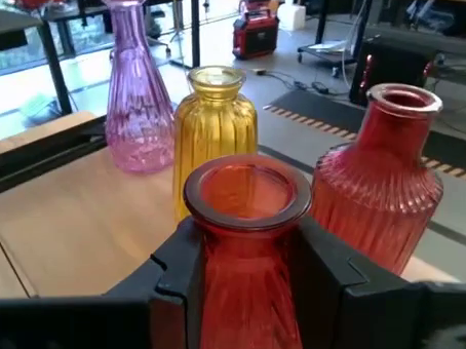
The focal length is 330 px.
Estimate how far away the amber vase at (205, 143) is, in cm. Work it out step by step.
True size ≈ 5.3 cm
Endpoints: (175, 142), (255, 146)
Size in the image = √((255 − 175)² + (146 − 142)²) = 80 px
Depth = focal length × true size ÷ size in the image = 330 × 5.3 ÷ 80 = 21.9 cm
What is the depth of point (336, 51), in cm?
339.1
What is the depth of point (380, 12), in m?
2.776
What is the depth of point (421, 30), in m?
2.718
